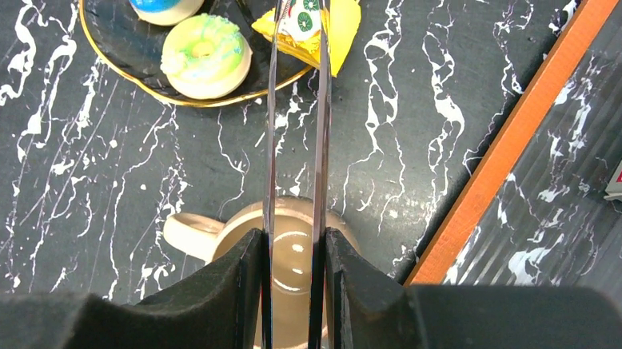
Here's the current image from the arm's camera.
(1) Forward distance along the gripper's axis, fingertips to the beige mug? A rough figure will do.
Solution: about 0.04 metres
(2) how far forward must the claw go to be level with the green donut at <204, 48>
A rough figure will do.
Solution: about 0.17 metres
(3) Can you confirm the green donut at <204, 48> lies to the right of the end effector? Return a boolean.
Solution: false
(4) So is the beige mug left of the fingers, or right of them?
Solution: left
